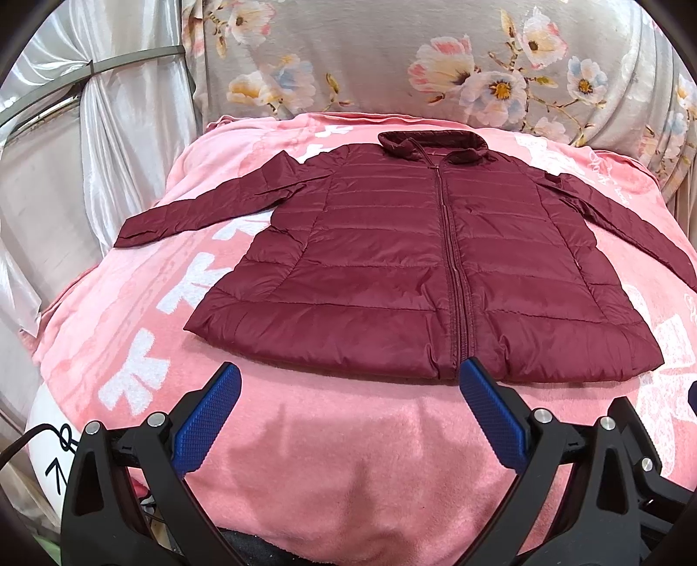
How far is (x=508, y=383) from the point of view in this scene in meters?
0.186

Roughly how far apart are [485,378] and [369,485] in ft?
0.420

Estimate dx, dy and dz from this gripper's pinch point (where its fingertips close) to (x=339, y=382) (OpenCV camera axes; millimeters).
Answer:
(-7, 48, 82)

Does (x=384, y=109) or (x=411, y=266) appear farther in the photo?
(x=384, y=109)

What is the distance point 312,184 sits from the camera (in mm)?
457

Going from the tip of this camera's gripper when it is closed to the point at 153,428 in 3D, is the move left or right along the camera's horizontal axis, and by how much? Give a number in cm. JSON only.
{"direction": "left", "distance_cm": 5.9}

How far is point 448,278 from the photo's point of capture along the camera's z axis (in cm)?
24.1

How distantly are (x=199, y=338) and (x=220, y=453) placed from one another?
13.1 cm

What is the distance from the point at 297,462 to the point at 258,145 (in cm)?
68.7

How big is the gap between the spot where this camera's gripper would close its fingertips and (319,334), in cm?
8.6

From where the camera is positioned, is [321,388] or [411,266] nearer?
[321,388]

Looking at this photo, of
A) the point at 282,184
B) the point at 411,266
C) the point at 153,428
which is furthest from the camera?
the point at 282,184

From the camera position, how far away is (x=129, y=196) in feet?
1.583

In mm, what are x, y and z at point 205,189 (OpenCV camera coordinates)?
(-344, -224, 556)

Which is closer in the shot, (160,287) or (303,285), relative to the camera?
(303,285)

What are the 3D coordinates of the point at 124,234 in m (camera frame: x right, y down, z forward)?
(-0.500, -0.108, 0.437)

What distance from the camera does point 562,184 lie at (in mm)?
370

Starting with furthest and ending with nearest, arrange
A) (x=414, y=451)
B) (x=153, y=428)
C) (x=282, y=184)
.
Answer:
(x=282, y=184) → (x=414, y=451) → (x=153, y=428)

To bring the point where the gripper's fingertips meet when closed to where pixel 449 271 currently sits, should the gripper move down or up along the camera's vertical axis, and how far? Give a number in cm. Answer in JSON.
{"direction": "up", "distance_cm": 4.5}

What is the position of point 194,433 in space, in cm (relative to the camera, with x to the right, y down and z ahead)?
(-4.9, 4.8, 6.5)

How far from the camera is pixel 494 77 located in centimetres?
48.6

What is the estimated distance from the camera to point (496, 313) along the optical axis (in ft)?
0.646

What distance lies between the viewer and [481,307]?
0.669 feet

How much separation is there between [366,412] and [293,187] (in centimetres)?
39.1

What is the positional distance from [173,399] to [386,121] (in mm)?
820

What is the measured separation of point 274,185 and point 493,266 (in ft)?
1.334

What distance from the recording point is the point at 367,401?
198 millimetres
